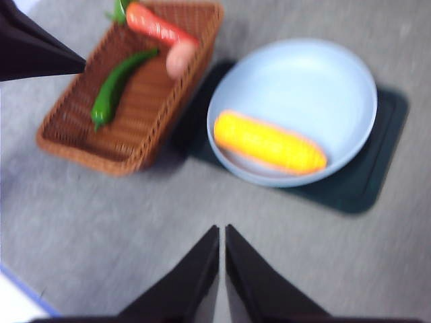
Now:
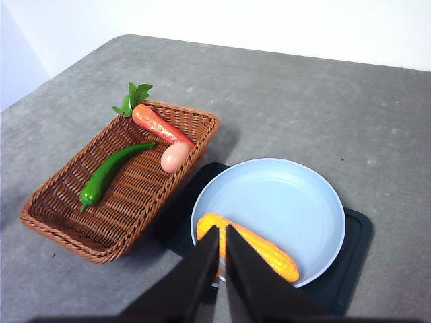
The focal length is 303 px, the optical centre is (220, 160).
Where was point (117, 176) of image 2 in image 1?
[125, 91]
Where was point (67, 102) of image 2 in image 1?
[59, 23]
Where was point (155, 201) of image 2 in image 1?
[166, 108]
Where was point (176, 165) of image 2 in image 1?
[183, 68]
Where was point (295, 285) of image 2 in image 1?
[323, 172]
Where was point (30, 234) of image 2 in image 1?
[53, 161]
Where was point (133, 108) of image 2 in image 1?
[125, 10]
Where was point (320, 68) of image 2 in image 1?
out of view
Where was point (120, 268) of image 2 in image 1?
[145, 180]
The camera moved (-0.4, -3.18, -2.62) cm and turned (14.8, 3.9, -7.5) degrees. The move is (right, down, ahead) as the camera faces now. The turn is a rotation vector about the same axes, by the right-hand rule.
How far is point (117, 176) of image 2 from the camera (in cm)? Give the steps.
Same point in image 1: (125, 91)
Lens distortion: small
Without the rotation = (125, 91) rotated by (-14.8, -3.9, 7.5) degrees = (110, 157)
Parallax in y = 157 − 176 = -19 px
Pixels from centre = 157 − 160 = -3 px
Depth = (focal length × move down − pixels from centre × move ahead) / parallax = (303 × (-3.18) − (-3) × (-2.62)) / (-19) = (-963.54 − 7.86) / (-19) = -971.4 / (-19) = 51.1 cm
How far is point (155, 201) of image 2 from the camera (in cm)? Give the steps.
Same point in image 1: (166, 108)
Lens distortion: small
Without the rotation = (166, 108) rotated by (-14.8, -3.9, 7.5) degrees = (147, 179)
Parallax in y = 179 − 201 = -22 px
Pixels from centre = 179 − 160 = 19 px
Depth = (focal length × move down − pixels from centre × move ahead) / parallax = (303 × (-3.18) − 19 × (-2.62)) / (-22) = (-963.54 − (-49.78)) / (-22) = -913.76 / (-22) = 41.5 cm
